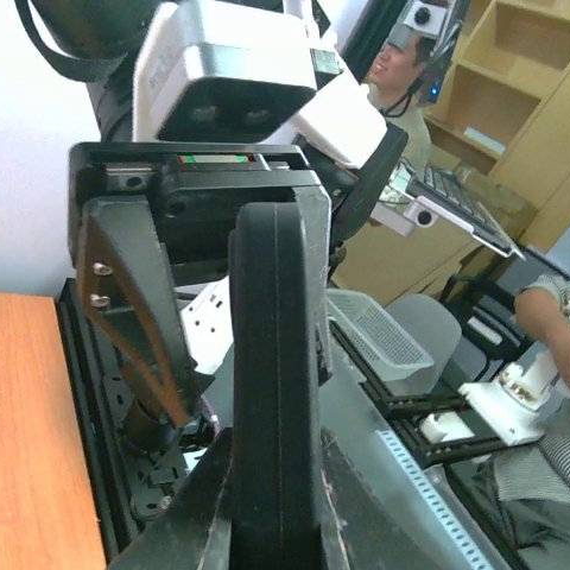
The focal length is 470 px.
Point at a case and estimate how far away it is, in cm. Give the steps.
Pixel: (272, 358)
Edge pixels: (233, 387), (317, 386)
Apparent size = sqrt((317 - 233)**2 + (387 - 386)**2) = 84 px
Physical size ~ 1.2 cm
Depth = focal length * physical size / apparent size = 470 * 1.2 / 84 = 6.7 cm
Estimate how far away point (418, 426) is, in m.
0.89
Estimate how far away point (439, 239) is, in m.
2.90
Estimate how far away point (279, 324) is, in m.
0.07
